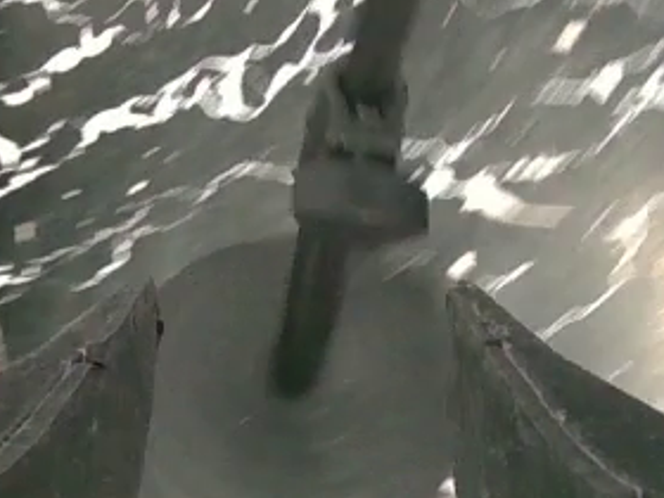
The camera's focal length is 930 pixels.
Range to the spot at pixel [53, 39]? Use inches.
approximately 15.2 inches

How far is the spot at pixel [79, 366] from where the picture was taken? Use inches.
approximately 4.2 inches

Please tell me whether the spot at pixel [60, 373] or the spot at pixel [205, 179] is farther from the camera.
the spot at pixel [205, 179]

Say whether the spot at pixel [387, 451] sits closer to the lens than the spot at pixel [522, 430] does.
no

